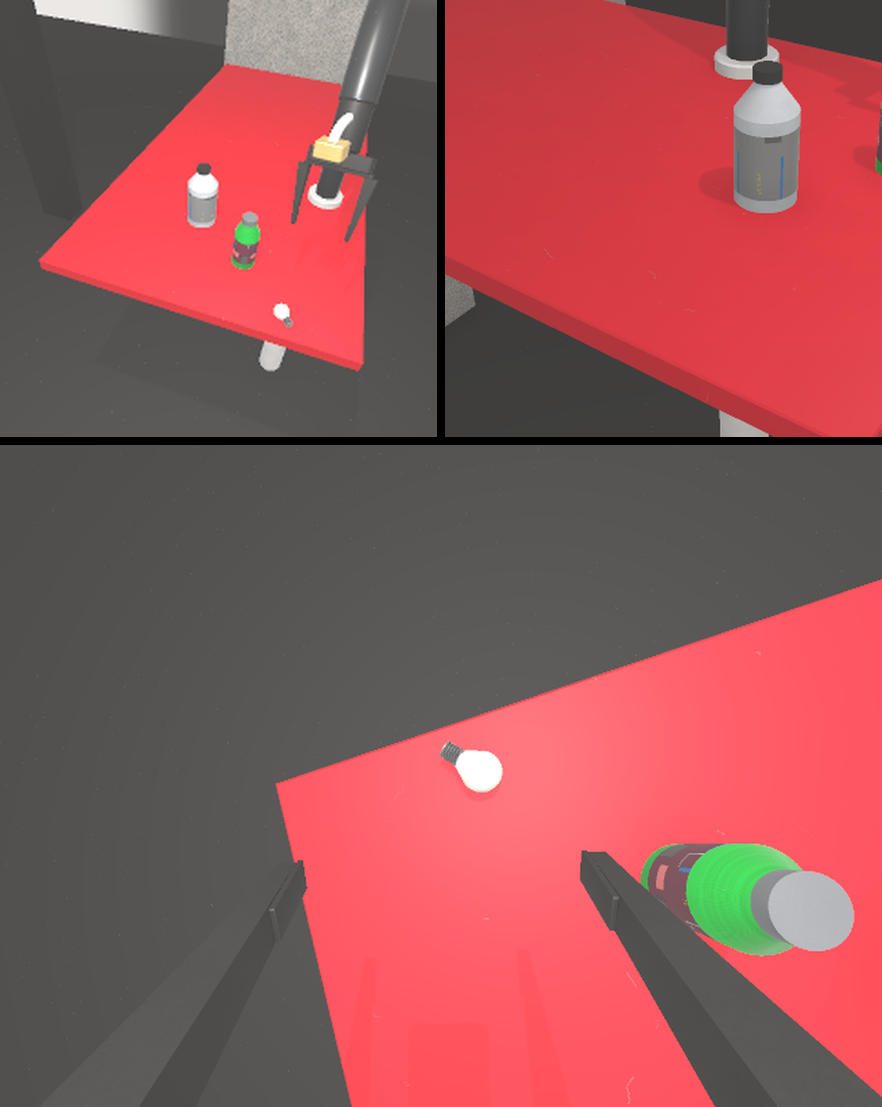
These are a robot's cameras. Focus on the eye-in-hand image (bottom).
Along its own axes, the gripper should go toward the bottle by 13cm to the right and 4cm down.
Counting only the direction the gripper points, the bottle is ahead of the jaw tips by 4cm.
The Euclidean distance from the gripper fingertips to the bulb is 16cm.
